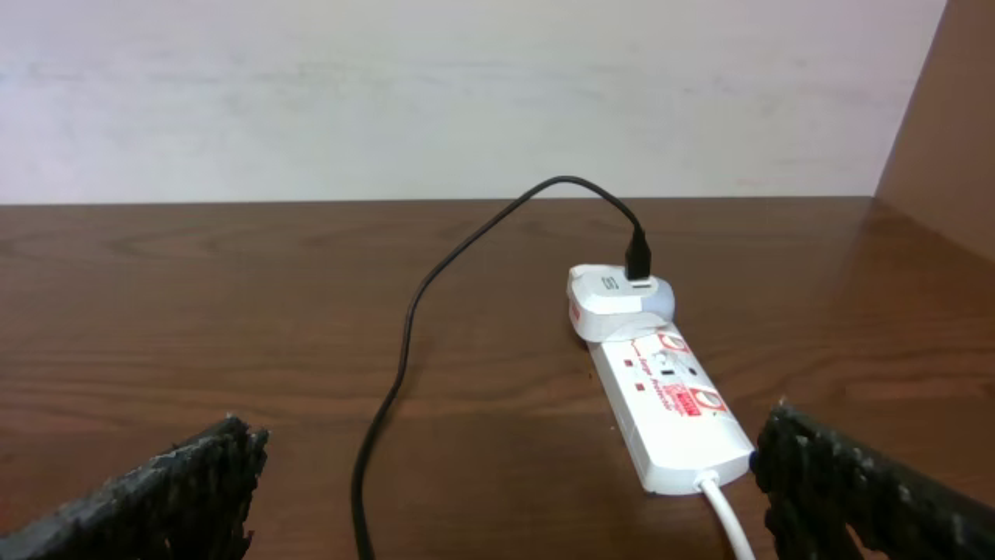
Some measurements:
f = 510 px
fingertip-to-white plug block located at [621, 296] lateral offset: Right: 0.08 metres
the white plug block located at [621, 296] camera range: 0.34 metres
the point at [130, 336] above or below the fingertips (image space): Above
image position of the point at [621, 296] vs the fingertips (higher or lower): Higher
